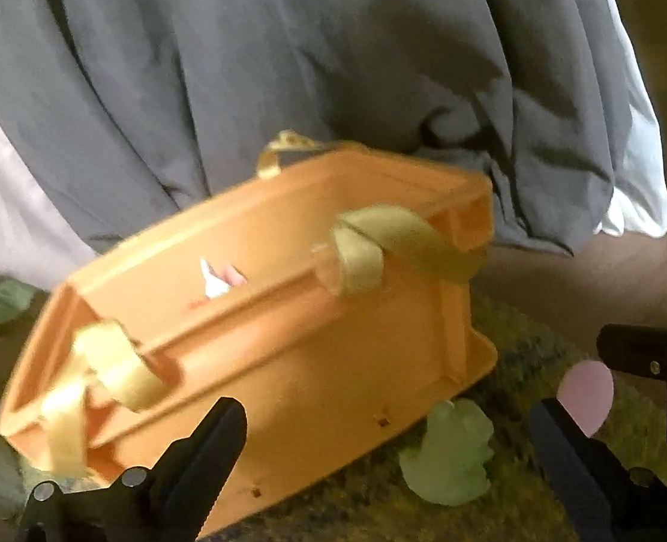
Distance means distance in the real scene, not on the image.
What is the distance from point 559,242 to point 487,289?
0.10 metres

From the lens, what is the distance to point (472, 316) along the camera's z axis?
290 mm

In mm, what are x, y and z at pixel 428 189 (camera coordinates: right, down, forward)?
(55, -49, 210)

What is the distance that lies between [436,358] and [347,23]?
1.026 feet

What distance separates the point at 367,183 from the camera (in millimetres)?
284

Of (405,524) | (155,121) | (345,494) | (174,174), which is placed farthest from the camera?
(174,174)

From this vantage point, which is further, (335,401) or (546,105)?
(546,105)

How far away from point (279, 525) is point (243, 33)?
374 millimetres

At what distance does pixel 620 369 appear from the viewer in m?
0.10

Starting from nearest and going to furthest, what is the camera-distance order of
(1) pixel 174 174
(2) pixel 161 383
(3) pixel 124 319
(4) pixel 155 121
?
(2) pixel 161 383 < (3) pixel 124 319 < (4) pixel 155 121 < (1) pixel 174 174

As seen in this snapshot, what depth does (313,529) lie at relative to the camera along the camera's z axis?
173 millimetres

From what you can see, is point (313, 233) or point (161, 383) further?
point (313, 233)

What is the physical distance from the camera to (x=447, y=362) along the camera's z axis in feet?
0.74

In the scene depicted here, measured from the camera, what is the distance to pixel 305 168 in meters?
0.31

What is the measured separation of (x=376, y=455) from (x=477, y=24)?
1.210ft

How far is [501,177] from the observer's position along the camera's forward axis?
396 mm

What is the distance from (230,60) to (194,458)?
1.041ft

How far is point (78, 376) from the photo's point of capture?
4.64 inches

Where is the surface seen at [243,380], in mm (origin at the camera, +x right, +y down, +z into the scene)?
(-43, 49, 162)

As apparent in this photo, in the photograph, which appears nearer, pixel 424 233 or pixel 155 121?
pixel 424 233

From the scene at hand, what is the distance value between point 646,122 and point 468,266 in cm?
34.2

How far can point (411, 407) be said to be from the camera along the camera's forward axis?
216 millimetres

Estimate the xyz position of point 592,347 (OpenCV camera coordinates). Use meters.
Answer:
(0.194, 0.056, 0.225)
